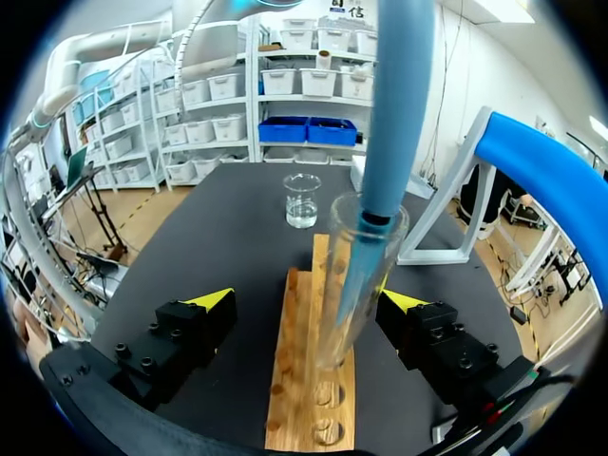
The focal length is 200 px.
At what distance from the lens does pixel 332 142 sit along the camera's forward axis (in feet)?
5.276

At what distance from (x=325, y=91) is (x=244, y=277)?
1.570 meters

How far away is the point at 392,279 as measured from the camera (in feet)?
0.908

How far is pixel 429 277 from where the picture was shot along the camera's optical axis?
275 millimetres

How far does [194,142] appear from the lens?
5.606 feet

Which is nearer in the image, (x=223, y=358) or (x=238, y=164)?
(x=223, y=358)

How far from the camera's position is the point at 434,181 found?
228.7 cm

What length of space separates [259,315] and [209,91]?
209.7cm

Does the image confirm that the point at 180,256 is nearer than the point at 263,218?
Yes

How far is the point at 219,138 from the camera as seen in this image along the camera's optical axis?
166.2 cm

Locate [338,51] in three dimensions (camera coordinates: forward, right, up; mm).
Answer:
(1173, 247, 1377)

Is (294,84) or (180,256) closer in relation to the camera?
(180,256)

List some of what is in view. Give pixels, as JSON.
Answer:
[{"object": "test tube", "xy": [352, 286]}]

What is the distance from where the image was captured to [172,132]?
165.1 cm

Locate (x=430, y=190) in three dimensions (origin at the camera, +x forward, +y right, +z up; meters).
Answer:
(0.455, 0.324, 0.084)

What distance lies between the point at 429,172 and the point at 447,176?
2.534 m

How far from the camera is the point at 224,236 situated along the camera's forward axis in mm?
346

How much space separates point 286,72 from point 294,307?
5.679 feet
